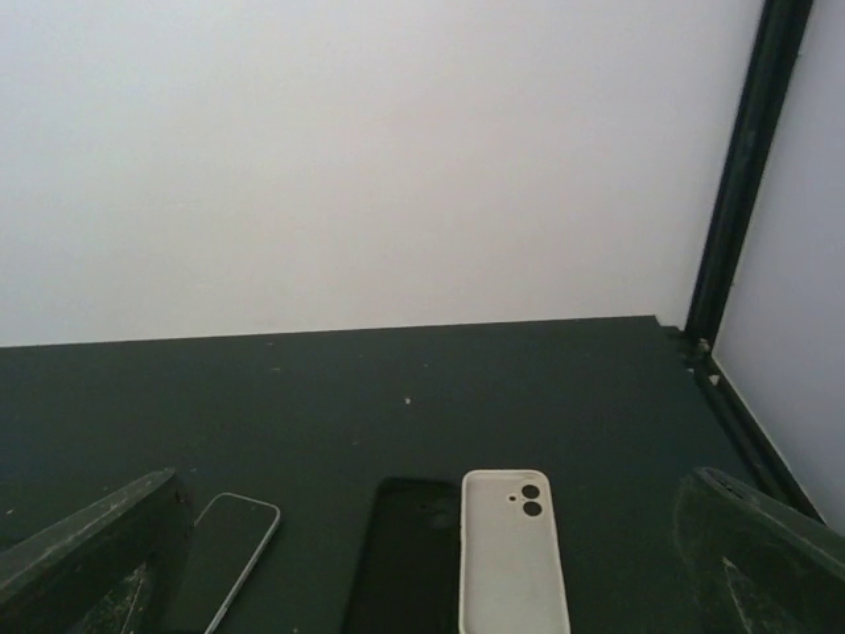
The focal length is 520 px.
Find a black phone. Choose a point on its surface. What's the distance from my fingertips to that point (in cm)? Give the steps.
Where the fingertips would meet: at (432, 498), depth ≈ 9.6 cm
Black phone: at (403, 593), depth ≈ 38.4 cm
Ahead = object depth - fingertip depth = 38.4 - 9.6 = 28.8 cm
Right of the fingertips ≈ -1.3 cm
Down from the fingertips ≈ 17.2 cm
Distance = √(ahead² + right² + down²) = √(28.8² + (-1.3)² + 17.2²) = 33.6 cm
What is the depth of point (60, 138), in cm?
55.5
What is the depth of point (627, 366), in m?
0.575
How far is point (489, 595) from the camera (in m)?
0.377
